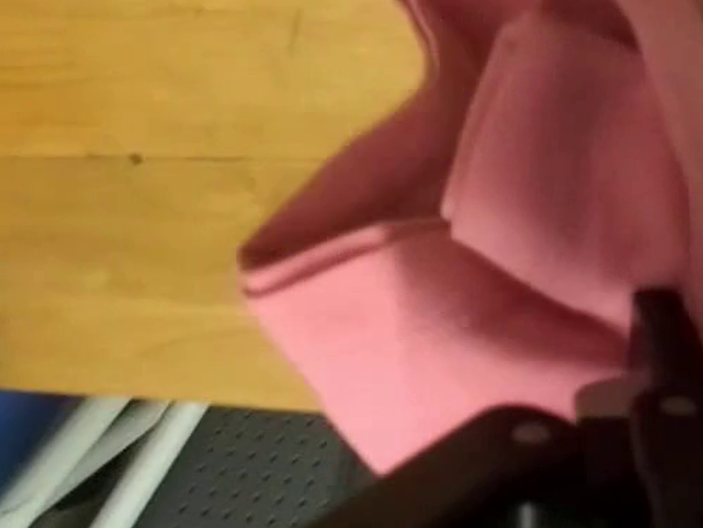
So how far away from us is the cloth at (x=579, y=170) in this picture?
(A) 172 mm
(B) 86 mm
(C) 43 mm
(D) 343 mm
A
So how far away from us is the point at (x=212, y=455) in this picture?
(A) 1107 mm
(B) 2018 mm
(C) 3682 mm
A
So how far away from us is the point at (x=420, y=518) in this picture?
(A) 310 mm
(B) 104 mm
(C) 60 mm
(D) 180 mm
B
